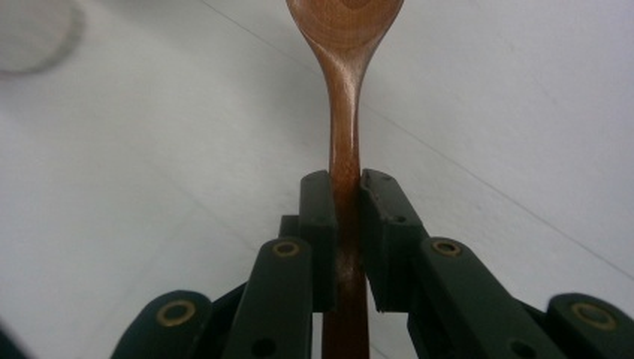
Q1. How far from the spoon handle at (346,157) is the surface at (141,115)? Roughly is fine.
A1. Around 5 inches

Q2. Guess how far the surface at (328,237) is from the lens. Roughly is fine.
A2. Around 3 inches

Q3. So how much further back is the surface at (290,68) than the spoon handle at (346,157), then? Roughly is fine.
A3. Around 3 inches

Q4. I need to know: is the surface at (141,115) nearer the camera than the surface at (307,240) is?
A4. No

